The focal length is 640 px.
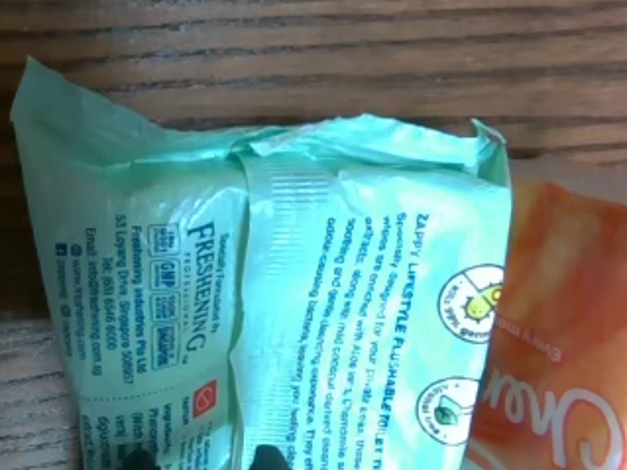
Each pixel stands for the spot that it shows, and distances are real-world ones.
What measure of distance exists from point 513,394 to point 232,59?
7.2 centimetres

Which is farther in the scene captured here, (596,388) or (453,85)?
(453,85)

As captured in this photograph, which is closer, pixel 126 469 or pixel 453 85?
pixel 126 469

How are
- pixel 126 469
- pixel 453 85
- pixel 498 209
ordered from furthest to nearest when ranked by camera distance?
pixel 453 85 > pixel 498 209 > pixel 126 469

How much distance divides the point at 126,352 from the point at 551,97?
97 mm

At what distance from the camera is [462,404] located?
0.357 ft

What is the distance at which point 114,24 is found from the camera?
0.322 feet

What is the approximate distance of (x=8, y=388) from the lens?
0.107 m

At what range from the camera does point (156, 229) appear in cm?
8.4

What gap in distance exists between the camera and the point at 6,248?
0.329 feet

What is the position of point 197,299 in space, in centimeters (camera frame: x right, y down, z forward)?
(-1.7, 0.9, 9.0)

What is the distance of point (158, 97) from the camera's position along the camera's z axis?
4.09 inches

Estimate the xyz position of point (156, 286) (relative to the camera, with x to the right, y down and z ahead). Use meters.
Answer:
(-0.022, 0.007, 0.086)

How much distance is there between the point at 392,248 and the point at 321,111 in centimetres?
3.2

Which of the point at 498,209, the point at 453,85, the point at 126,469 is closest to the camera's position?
the point at 126,469

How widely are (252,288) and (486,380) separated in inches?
1.85

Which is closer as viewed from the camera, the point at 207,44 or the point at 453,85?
the point at 207,44

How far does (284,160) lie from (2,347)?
5.9 cm

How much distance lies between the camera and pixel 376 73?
119mm

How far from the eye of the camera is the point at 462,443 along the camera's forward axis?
111 mm

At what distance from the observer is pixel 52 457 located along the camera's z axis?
4.48 inches

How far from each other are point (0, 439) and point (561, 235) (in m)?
0.101

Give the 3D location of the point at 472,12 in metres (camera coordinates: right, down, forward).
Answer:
(0.028, -0.040, 0.124)
